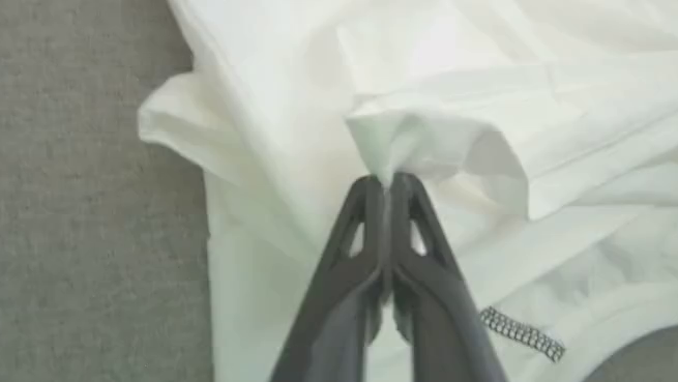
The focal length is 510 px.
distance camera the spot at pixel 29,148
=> about 17.3 cm
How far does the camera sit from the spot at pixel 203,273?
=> about 17.4 cm
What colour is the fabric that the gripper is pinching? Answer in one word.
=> White
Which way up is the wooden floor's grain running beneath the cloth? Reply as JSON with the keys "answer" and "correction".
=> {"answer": null, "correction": "No wood grain is visible; the surface beneath the cloth is grey and looks like woven fabric."}
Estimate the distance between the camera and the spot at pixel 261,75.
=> about 17.6 cm
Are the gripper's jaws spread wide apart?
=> No, the tips of the jaws are close together.
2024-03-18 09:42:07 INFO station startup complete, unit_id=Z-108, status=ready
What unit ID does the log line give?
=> Z-108
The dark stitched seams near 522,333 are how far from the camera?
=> about 19.7 cm
